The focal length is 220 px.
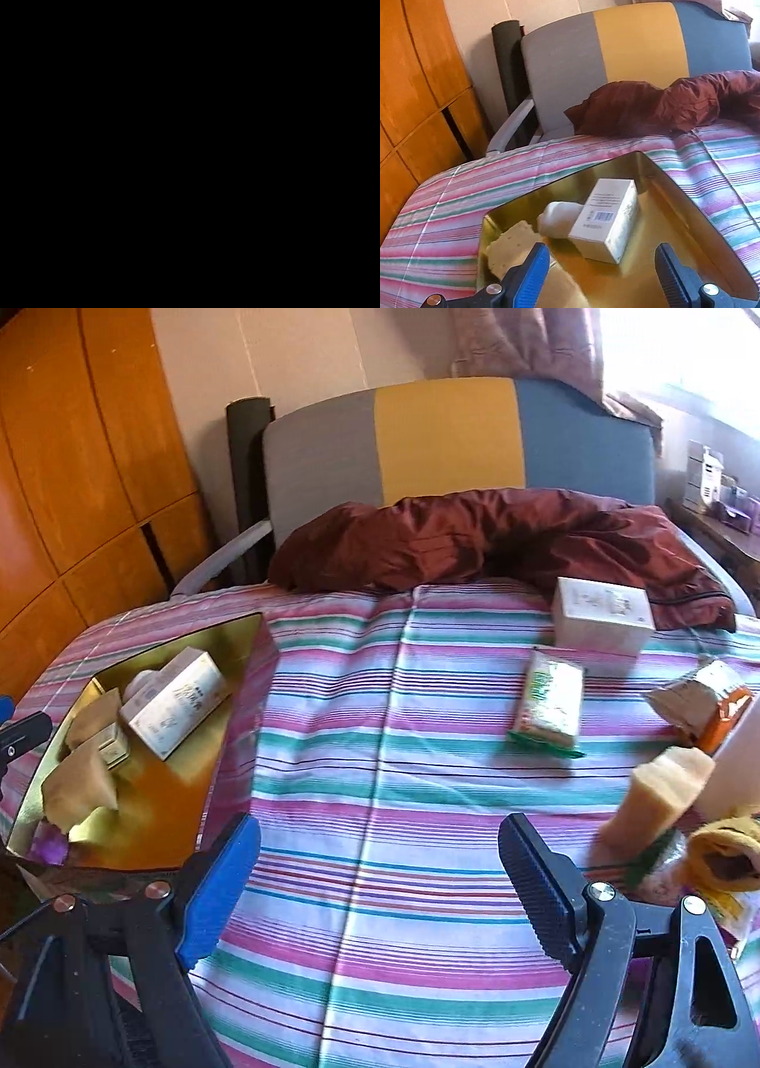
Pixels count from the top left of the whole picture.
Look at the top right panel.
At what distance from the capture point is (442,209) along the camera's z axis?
1.589 feet

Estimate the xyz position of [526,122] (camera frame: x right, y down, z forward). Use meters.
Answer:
(-0.235, -0.175, 1.162)

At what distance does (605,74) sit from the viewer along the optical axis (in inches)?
37.05

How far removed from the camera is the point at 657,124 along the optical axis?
0.407m

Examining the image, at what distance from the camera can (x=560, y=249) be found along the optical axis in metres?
0.281

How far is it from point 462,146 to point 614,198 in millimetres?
1188

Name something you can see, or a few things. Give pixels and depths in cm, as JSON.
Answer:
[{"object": "gold tray", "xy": [694, 224], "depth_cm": 21.5}, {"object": "tall white carton", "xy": [606, 221], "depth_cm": 22.8}]

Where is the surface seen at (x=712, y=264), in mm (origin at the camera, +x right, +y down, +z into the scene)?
(162, 122, 184)

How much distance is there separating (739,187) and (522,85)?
110.0cm

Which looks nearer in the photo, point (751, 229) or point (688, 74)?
point (751, 229)

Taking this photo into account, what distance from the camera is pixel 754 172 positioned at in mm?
278

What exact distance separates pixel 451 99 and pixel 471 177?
2.670 feet

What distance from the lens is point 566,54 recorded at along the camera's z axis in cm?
95.3

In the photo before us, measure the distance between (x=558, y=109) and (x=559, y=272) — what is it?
36.49 inches

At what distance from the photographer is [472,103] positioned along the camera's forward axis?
131.7cm

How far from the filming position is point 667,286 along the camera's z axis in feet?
0.246

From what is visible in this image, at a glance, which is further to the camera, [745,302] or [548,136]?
[548,136]
